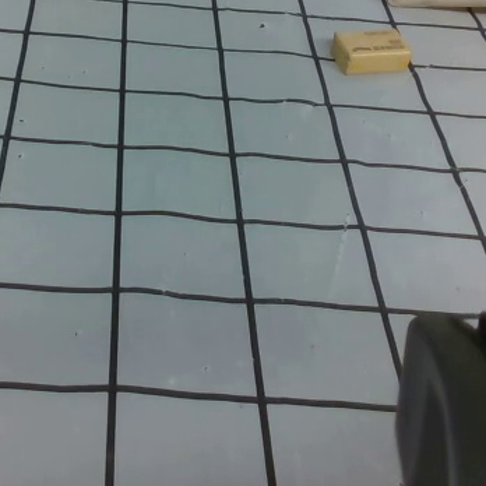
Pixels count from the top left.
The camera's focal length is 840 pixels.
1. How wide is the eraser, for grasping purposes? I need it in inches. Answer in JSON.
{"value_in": 0.9}
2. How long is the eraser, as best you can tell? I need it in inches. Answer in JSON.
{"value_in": 1.5}
